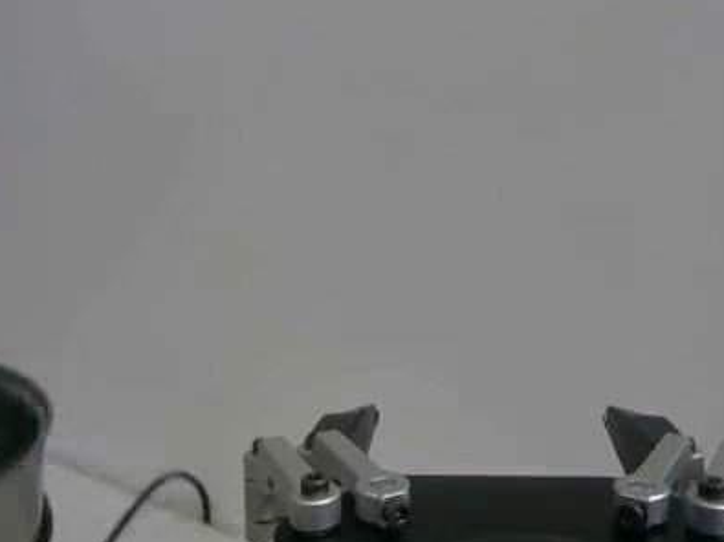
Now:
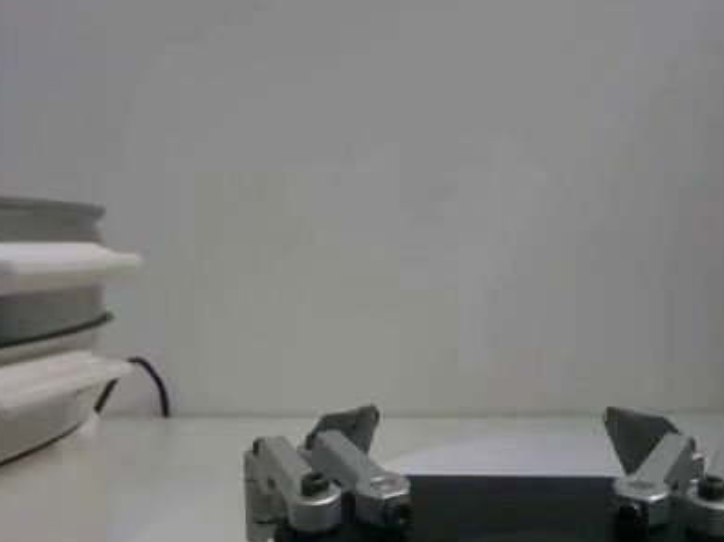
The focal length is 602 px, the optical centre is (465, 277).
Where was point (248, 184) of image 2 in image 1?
[318, 303]
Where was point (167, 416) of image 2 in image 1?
[209, 522]
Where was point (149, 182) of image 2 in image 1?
[220, 276]
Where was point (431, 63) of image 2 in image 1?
[561, 198]
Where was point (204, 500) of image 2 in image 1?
out of view
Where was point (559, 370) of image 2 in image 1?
out of view
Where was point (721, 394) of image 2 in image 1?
out of view
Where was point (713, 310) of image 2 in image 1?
out of view
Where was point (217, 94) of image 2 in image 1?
[298, 191]
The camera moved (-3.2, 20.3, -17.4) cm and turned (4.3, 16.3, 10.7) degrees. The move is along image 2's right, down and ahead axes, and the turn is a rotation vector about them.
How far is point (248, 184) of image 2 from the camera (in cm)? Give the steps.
Same point in image 1: (318, 303)
Lens distortion: small
With the camera's turn undone = (318, 303) rotated by (-4.3, -16.3, -10.7) degrees = (129, 402)
Disparity in y = 402 - 184 = 218 px
Pixels from centre = 402 - 277 = 125 px
Depth = (focal length × move down - pixels from centre × move ahead) / disparity = (602 × 20.3 - 125 × (-17.4)) / 218 = (12220.6 - (-2175)) / 218 = 14395.6 / 218 = 66.0 cm
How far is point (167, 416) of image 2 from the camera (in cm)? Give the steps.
Same point in image 1: (209, 522)
Lens distortion: small
With the camera's turn undone = (209, 522) rotated by (-4.3, -16.3, -10.7) degrees = (27, 699)
Disparity in y = 699 - 416 = 283 px
Pixels from centre = 699 - 277 = 422 px
Depth = (focal length × move down - pixels from centre × move ahead) / disparity = (602 × 20.3 - 422 × (-17.4)) / 283 = (12220.6 - (-7342.8)) / 283 = 19563.4 / 283 = 69.1 cm
